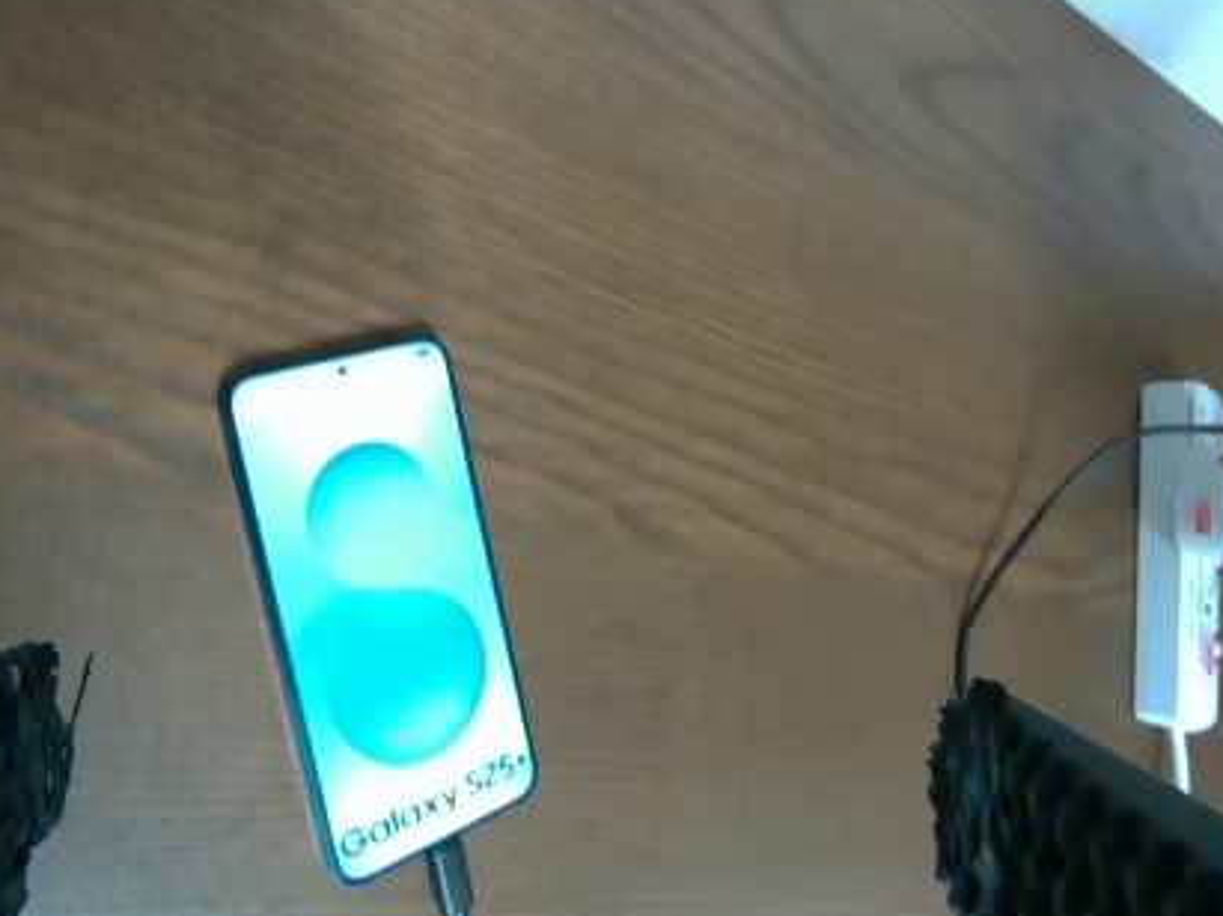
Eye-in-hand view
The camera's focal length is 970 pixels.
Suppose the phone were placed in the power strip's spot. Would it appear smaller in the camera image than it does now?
yes

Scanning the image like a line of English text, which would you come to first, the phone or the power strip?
the phone

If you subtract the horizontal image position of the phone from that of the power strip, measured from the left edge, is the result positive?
yes

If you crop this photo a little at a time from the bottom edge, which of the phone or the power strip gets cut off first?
the power strip

